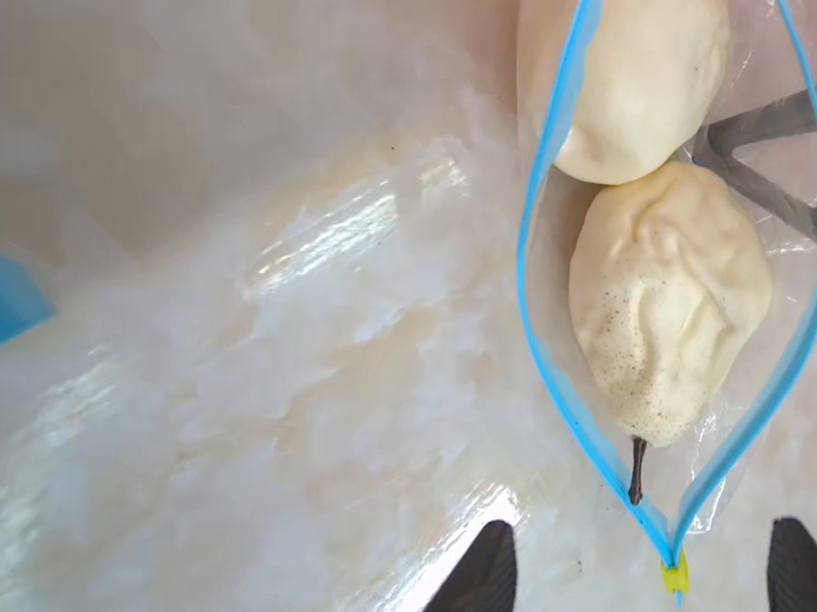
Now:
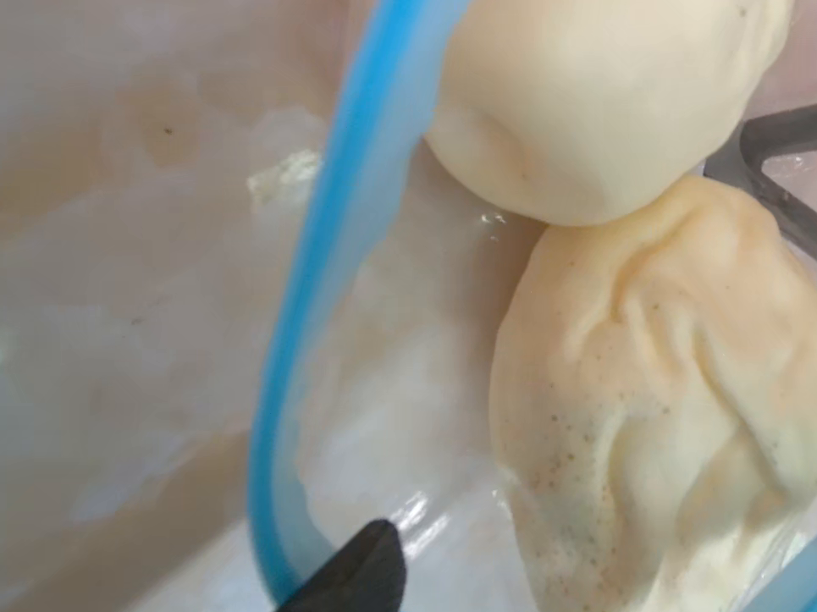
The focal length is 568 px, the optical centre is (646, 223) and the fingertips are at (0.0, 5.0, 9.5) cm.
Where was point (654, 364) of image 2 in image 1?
[657, 261]
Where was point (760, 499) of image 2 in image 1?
[722, 333]
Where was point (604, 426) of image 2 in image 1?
[632, 293]
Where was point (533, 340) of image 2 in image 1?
[592, 254]
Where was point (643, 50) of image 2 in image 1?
[651, 93]
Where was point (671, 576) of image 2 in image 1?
[676, 374]
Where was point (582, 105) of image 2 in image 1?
[625, 121]
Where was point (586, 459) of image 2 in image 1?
[625, 312]
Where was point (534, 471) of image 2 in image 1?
[598, 325]
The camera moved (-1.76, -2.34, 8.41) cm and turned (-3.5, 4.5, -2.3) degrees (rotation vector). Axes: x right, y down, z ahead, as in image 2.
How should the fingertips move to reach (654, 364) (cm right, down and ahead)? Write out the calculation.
Match in image 1: (657, 261)
Lens distortion: small
With the camera's turn undone = (657, 261) rotated by (3.5, -4.5, 2.3) degrees = (612, 226)
Disparity in y = 226 − 364 = -138 px
Pixels from centre = 226 − 223 = 3 px
Depth = (focal length × move down − pixels from centre × move ahead) / disparity = (568 × (-2.34) − 3 × 8.41) / (-138) = (-1329.12 − 25.23) / (-138) = -1354.35 / (-138) = 9.8 cm
Right of the camera ≈ 0.1 cm
Down from the camera ≈ 2.3 cm
Offset = (right, down, depth) − fingertips = (0.1, 2.3, 9.8) − (0.0, 5.0, 9.5) = (0.1, -2.7, 0.3) cm
Between the fingers? no
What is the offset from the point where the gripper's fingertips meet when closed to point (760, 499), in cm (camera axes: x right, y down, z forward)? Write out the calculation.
Match in image 1: (722, 333)
Lens distortion: small
With the camera's turn undone = (722, 333) rotated by (3.5, -4.5, 2.3) degrees = (673, 299)
Disparity in y = 299 − 499 = -200 px
Pixels from centre = 299 − 223 = 76 px
Depth = (focal length × move down − pixels from centre × move ahead) / disparity = (568 × (-2.34) − 76 × 8.41) / (-200) = (-1329.12 − 639.16) / (-200) = -1968.28 / (-200) = 9.8 cm
Right of the camera ≈ 2.0 cm
Down from the camera ≈ 4.5 cm
Offset = (right, down, depth) − fingertips = (2.0, 4.5, 9.8) − (0.0, 5.0, 9.5) = (2.0, -0.5, 0.3) cm
Between the fingers? maybe
